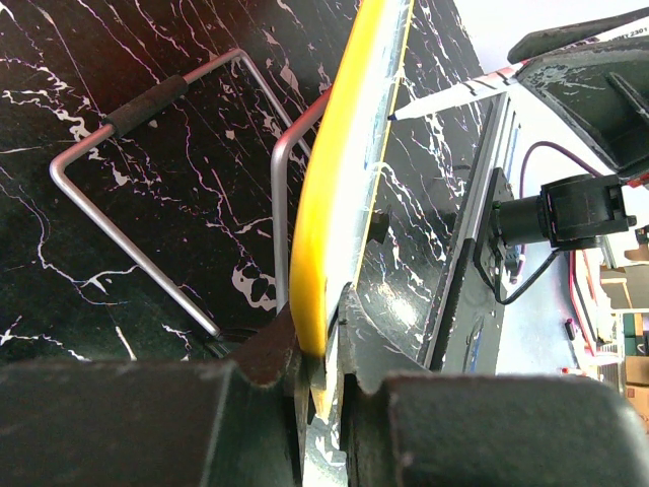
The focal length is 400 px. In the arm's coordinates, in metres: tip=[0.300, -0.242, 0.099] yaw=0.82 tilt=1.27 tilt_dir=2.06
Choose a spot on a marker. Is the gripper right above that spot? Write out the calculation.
Marker: at (483, 86)
Where the gripper would land: (197, 312)
Offset right in the picture ~ 0.057 m
Offset up in the picture ~ 0.101 m
Picture right, in the arm's axes = (cos(yaw), sin(yaw)) = (cos(0.82), sin(0.82)) = (0.682, 0.731)
Picture up, in the arm's axes = (-sin(yaw), cos(yaw)) = (-0.731, 0.682)
Move = offset right * picture right + offset up * picture up = 0.057 * (0.682, 0.731) + 0.101 * (-0.731, 0.682) = (-0.035, 0.111) m
Goal = tip + move = (0.300, -0.242) + (-0.035, 0.111) = (0.265, -0.131) m
Distance to move = sqrt((-0.035)**2 + 0.111**2) = 0.116 m
Lined up (within 0.02 m)? 0.116 >= 0.02, so no
